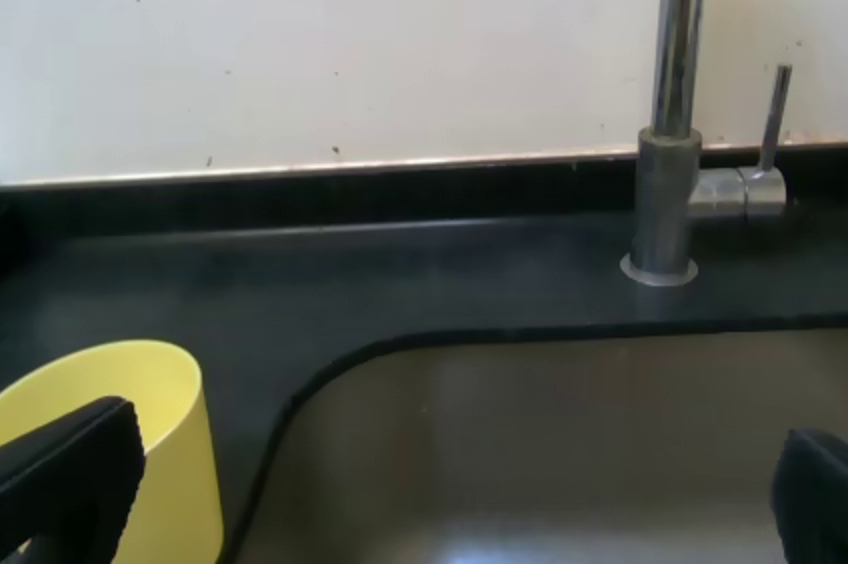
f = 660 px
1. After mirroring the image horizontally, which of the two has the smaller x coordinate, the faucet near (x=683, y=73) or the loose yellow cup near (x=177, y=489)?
The faucet
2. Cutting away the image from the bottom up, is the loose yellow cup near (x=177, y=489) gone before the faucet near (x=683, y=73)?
Yes
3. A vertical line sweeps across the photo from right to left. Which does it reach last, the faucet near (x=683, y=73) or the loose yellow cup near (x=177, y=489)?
The loose yellow cup
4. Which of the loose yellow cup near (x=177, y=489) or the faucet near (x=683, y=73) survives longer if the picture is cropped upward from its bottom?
The faucet
